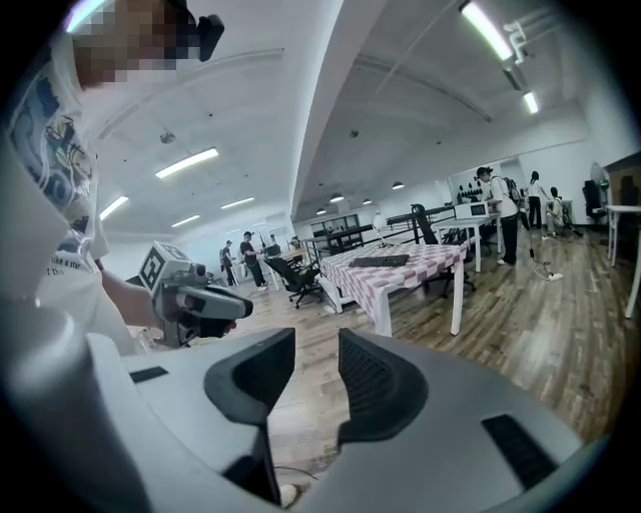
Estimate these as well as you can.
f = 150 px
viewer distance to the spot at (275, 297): 3.20 m
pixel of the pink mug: not in this picture
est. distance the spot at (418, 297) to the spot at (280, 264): 2.00 m
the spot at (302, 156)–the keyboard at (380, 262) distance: 1.82 m
